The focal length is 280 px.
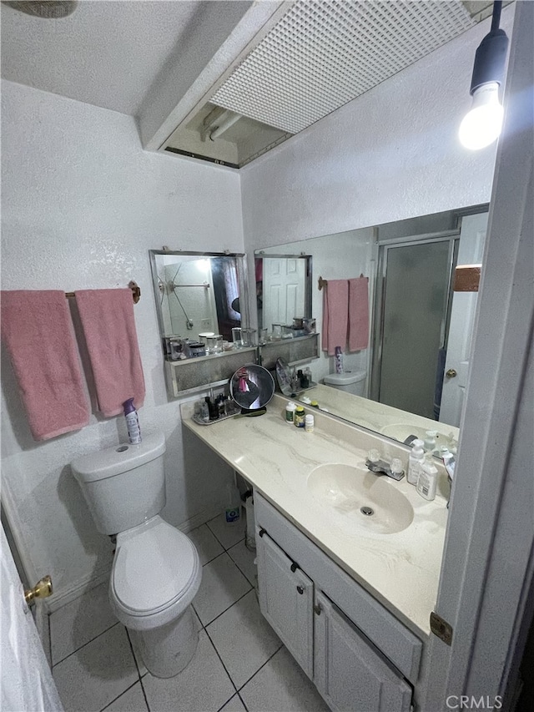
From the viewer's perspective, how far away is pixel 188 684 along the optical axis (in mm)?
1177

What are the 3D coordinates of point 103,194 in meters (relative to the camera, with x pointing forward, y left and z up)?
(1.33, 0.78, 0.77)

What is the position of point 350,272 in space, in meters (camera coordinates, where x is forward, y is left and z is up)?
(1.32, -0.39, 0.39)

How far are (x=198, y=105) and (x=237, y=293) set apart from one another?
0.93 meters

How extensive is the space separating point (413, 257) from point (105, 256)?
1391 mm

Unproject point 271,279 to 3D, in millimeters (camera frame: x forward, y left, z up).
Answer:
(1715, -28, 468)

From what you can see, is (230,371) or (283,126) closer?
(283,126)

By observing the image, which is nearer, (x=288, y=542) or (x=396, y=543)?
(x=396, y=543)

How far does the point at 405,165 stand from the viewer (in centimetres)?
103

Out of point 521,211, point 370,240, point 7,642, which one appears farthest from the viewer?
point 370,240

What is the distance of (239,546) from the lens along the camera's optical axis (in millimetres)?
1783

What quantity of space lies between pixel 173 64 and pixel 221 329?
1.18 meters

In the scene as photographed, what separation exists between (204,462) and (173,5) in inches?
81.3

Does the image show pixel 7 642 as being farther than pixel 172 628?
No

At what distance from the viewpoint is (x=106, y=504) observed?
52.4 inches

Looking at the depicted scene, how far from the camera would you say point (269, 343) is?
5.98ft

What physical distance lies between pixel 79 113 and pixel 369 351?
5.47ft

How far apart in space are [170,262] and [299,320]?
78cm

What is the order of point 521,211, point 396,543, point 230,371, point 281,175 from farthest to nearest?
point 230,371
point 281,175
point 396,543
point 521,211

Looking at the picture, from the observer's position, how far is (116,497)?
4.41 ft

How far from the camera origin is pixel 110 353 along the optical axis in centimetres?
137

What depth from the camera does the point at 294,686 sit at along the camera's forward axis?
1153 millimetres

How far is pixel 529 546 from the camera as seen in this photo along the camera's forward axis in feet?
1.27
